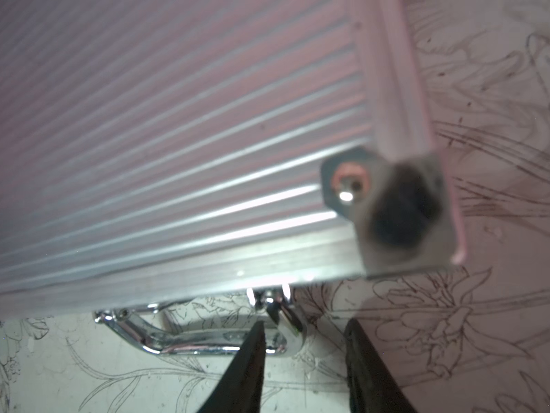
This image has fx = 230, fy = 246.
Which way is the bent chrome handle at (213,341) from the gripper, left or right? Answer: left
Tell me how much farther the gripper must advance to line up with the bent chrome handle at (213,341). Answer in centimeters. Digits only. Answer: 1.6
